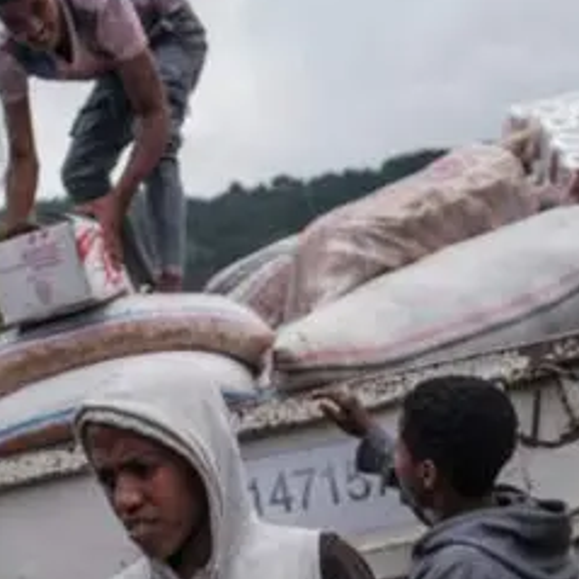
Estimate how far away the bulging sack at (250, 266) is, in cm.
390.0
